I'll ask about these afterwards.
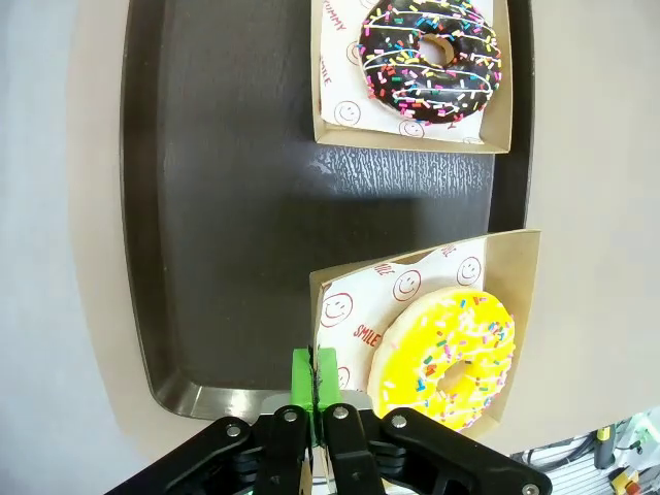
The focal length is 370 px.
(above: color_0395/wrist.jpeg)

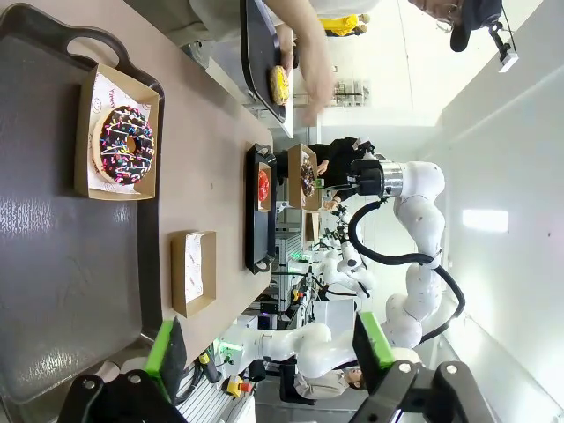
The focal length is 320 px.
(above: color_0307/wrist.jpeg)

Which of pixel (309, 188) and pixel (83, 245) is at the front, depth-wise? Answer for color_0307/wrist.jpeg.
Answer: pixel (83, 245)
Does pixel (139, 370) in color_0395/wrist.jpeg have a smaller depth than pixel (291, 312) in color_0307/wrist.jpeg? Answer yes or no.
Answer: yes
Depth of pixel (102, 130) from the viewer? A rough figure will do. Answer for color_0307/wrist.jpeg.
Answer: approx. 0.30 meters
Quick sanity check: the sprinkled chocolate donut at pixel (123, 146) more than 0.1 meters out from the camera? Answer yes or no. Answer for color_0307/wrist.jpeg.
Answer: yes
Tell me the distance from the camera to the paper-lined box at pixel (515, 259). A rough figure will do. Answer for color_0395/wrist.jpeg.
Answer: approx. 0.18 meters
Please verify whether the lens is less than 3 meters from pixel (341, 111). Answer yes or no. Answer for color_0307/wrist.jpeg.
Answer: no
